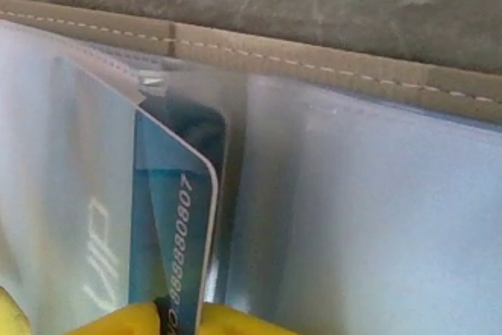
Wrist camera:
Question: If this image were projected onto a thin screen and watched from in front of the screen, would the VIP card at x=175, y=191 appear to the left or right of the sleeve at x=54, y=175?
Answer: Right

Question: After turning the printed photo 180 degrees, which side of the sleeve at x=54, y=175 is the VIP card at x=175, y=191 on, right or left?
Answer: Left

